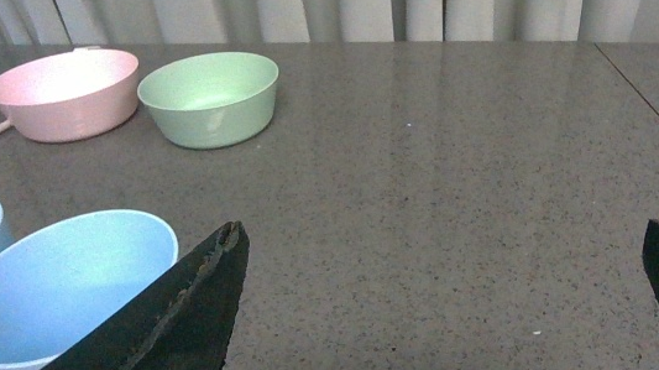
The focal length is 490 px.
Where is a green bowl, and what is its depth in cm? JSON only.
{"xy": [200, 93], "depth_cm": 48.2}
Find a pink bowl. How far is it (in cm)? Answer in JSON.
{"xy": [66, 87], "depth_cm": 47.9}
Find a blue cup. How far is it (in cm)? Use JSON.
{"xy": [68, 275], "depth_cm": 22.1}
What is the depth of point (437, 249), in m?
0.31
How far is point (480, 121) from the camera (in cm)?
45.1
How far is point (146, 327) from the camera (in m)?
0.07
